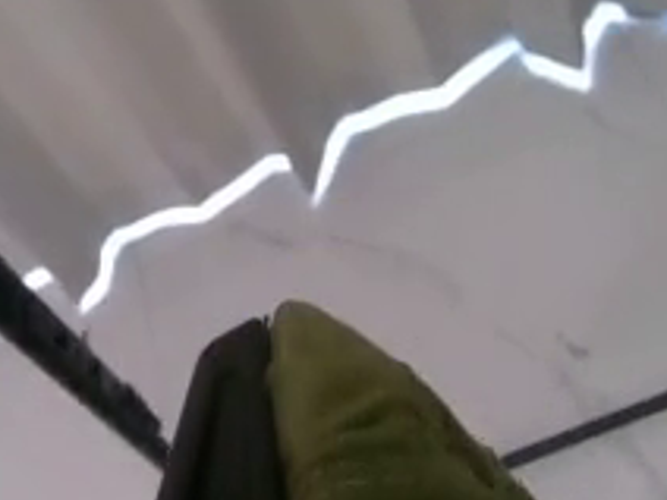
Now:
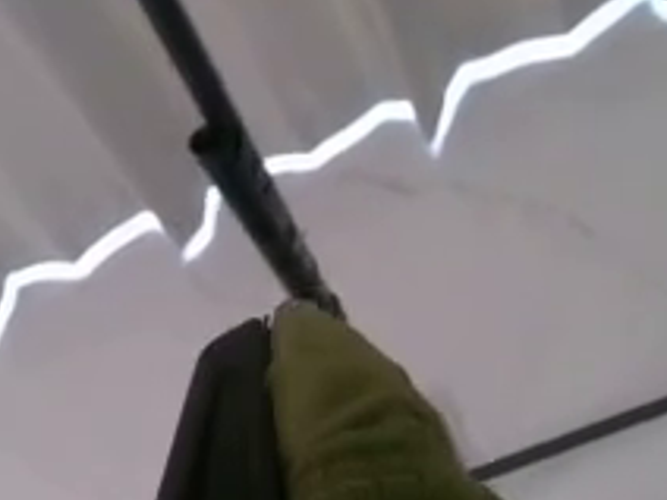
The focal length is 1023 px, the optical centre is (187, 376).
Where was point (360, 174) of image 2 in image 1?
[245, 227]
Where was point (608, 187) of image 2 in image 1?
[472, 242]
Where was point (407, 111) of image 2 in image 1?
[287, 166]
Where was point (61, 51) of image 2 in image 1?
out of view
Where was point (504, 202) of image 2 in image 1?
[376, 257]
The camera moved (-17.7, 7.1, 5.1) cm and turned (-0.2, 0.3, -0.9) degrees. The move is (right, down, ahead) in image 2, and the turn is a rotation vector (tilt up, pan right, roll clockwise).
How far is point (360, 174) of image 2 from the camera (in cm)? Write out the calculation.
Same point in image 1: (245, 227)
Lens distortion: small
With the camera's turn undone = (245, 227) rotated by (0.2, -0.3, 0.9) degrees = (242, 224)
Disparity in x = 242 - 360 = -118 px
Pixels from centre = 242 - 187 = 55 px
Depth = (focal length × move right - pixels from centre × move ahead) / disparity = (1023 × (-17.7) - 55 × 5.1) / (-118) = (-18107.1 - 280.5) / (-118) = -18387.6 / (-118) = 155.8 cm
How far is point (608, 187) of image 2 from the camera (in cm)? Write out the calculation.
Same point in image 1: (472, 242)
Lens distortion: small
With the camera's turn undone = (472, 242) rotated by (0.2, -0.3, 0.9) degrees = (468, 243)
Disparity in x = 468 - 608 = -140 px
Pixels from centre = 468 - 187 = 281 px
Depth = (focal length × move right - pixels from centre × move ahead) / disparity = (1023 × (-17.7) - 281 × 5.1) / (-140) = (-18107.1 - 1433.1) / (-140) = -19540.2 / (-140) = 139.6 cm
